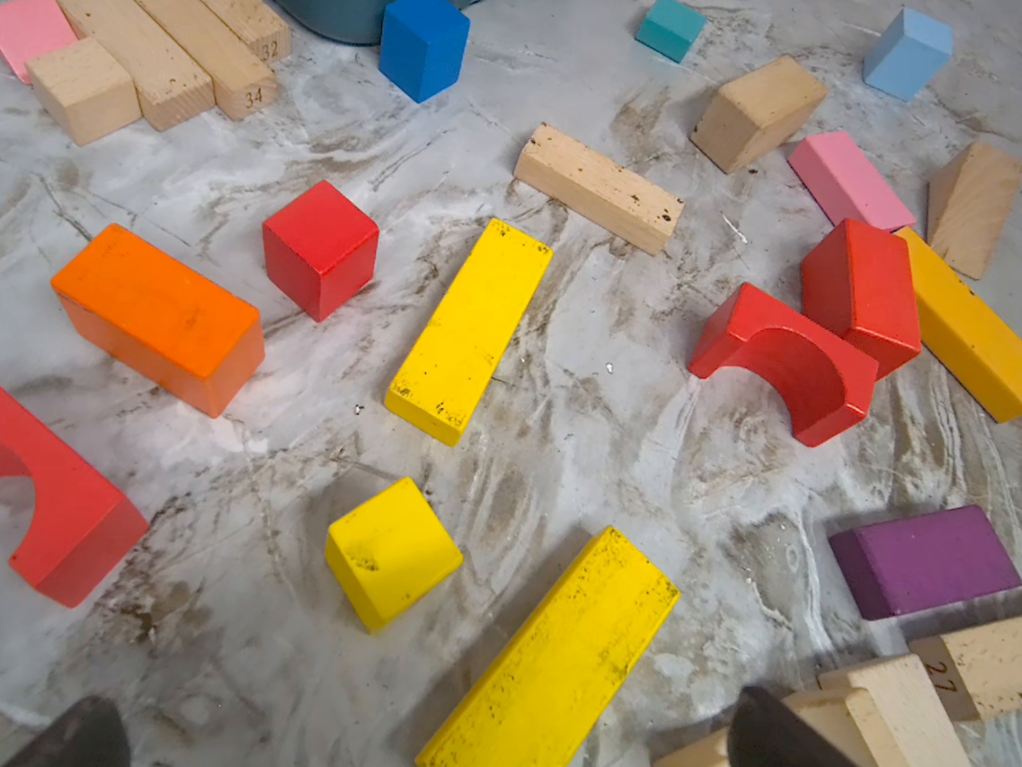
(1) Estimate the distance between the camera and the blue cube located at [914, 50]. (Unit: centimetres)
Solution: The blue cube located at [914, 50] sits about 34.4 centimeters away.
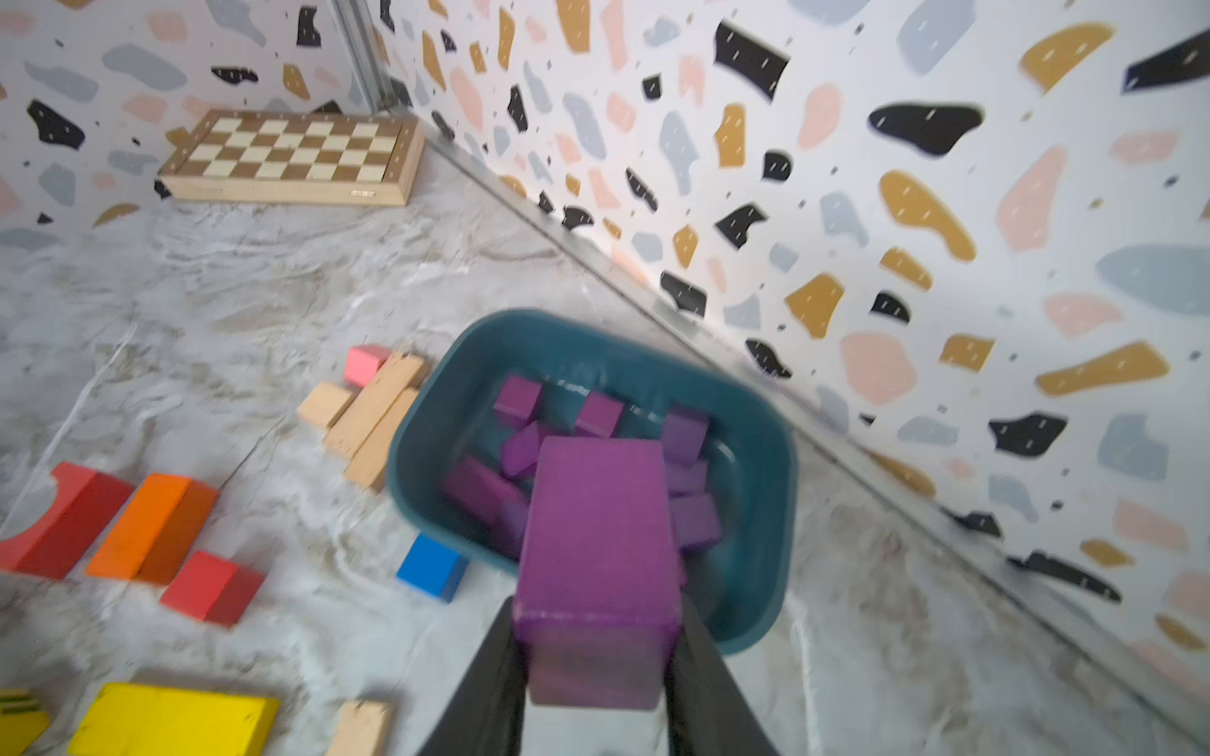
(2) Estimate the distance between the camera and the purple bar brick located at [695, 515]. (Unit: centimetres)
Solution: The purple bar brick located at [695, 515] sits about 28.2 centimeters away.
